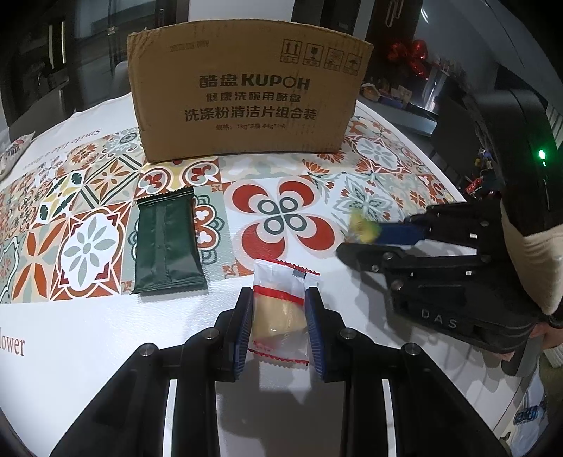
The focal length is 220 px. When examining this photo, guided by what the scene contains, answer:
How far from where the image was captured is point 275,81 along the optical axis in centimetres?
16.1

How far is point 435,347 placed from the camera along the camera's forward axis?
0.128 metres

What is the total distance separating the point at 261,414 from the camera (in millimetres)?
95

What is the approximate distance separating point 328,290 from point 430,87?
3540mm

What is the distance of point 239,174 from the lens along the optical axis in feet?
0.683

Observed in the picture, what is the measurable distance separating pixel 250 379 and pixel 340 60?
268mm

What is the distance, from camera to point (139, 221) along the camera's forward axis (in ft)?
0.490

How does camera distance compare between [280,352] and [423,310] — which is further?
[280,352]

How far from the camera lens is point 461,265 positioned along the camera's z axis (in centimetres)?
7.8

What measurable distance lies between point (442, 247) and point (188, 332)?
0.837 feet

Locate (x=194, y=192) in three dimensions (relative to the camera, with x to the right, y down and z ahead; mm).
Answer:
(-78, -44, 187)

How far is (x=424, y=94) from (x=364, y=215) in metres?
3.354

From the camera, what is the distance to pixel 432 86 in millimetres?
1913

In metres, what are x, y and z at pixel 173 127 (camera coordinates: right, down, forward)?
(-0.103, -0.111, 0.174)

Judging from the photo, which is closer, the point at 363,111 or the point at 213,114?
the point at 213,114

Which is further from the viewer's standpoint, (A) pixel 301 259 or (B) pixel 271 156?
(B) pixel 271 156

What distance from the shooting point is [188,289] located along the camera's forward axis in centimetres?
13.5
